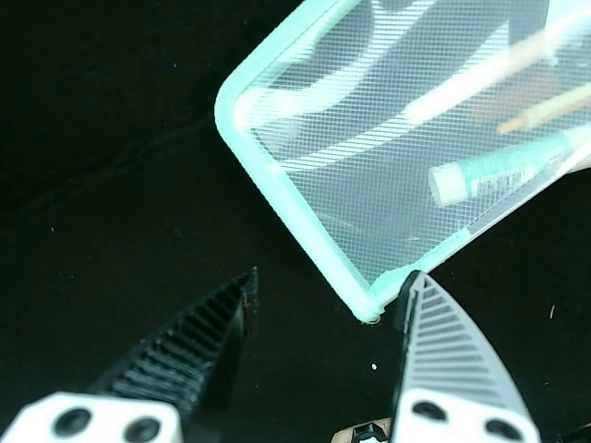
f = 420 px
[INFO] distance camera to the spot at pixel <587, 71>: 18.1 centimeters.
[INFO] the spot at pixel <249, 127> depth value: 19.3 centimeters.
[INFO] the spot at pixel <249, 127> distance from the spot at pixel <273, 43>: 3.7 centimeters.
[INFO] closer to camera (the spot at pixel <338, 198> vs the spot at pixel <572, 424>): The spot at pixel <338, 198>.
